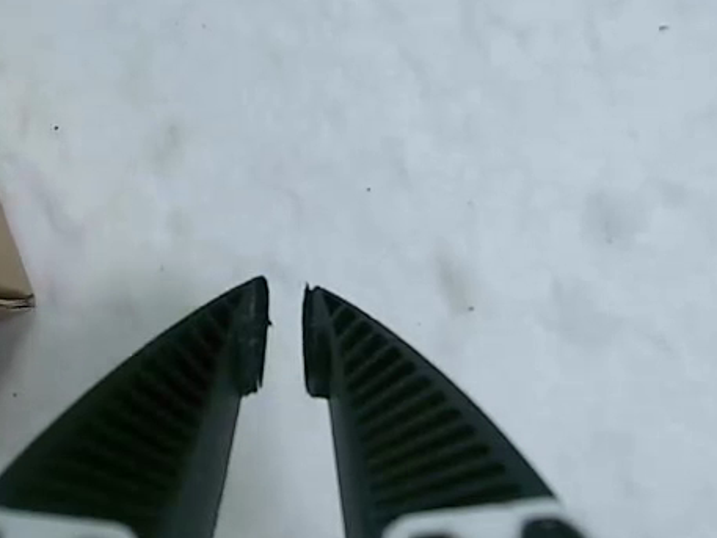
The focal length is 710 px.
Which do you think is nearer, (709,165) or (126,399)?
(126,399)

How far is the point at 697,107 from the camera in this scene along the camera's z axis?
172 mm

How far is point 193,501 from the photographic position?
0.309 feet

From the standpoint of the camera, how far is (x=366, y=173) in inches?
6.66

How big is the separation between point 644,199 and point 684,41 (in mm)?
42

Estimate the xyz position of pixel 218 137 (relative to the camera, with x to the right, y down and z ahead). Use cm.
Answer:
(-3.4, -3.2, 17.0)

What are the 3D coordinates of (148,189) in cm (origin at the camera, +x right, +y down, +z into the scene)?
(-5.1, -1.9, 16.8)

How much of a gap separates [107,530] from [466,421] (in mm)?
49

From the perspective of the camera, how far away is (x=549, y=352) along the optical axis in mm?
164

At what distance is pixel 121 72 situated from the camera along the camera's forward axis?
17.3 centimetres

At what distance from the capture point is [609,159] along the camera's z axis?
17.0cm

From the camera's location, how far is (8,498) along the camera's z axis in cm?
8.2

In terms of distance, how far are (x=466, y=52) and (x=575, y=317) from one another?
0.226 ft

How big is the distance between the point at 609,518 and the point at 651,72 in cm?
10.4

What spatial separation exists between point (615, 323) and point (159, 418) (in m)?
0.11

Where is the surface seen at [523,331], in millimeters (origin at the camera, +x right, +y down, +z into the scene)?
(37, 14, 164)

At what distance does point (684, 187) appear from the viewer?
0.556 feet

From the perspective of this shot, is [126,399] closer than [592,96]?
Yes

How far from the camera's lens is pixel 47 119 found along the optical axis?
0.560 ft

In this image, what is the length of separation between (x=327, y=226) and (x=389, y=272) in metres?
0.02
